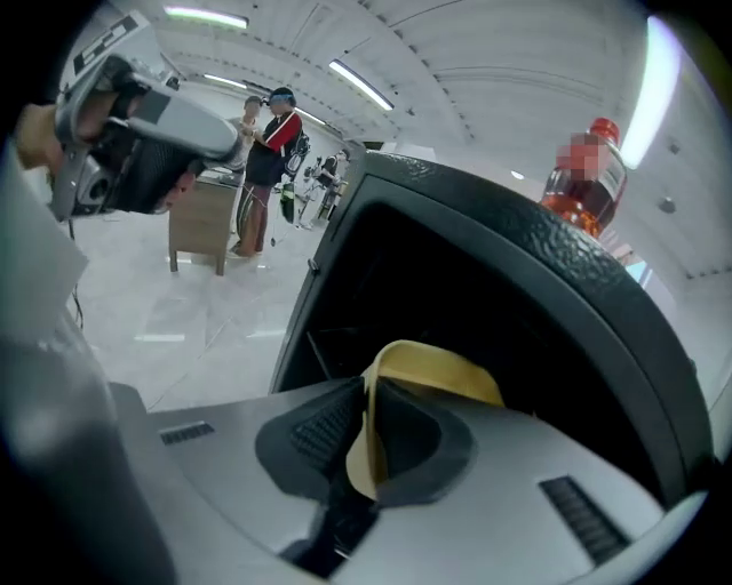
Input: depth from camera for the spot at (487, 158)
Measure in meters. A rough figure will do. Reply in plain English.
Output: From where the picture was taken, the spot at (487, 158) is about 1.9 meters away.
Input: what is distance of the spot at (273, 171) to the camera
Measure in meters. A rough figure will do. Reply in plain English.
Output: The spot at (273, 171) sits 1.0 meters from the camera.
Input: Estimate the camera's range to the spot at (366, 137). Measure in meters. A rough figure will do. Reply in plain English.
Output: The spot at (366, 137) appears at a camera distance of 3.5 meters.
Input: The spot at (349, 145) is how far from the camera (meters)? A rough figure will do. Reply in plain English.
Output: The camera is separated from the spot at (349, 145) by 4.2 meters.
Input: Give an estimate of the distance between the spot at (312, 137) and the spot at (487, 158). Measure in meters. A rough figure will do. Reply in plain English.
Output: A string stretched from the spot at (312, 137) to the spot at (487, 158) would measure 4.3 meters.
